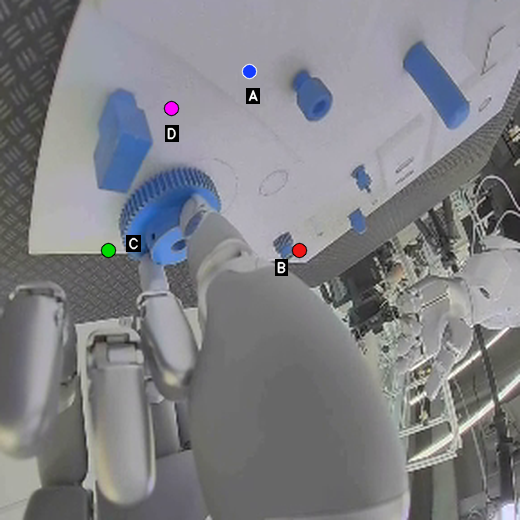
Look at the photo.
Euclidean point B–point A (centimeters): 28.2
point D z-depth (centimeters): 9.1
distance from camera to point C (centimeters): 14.3
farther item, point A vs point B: point B
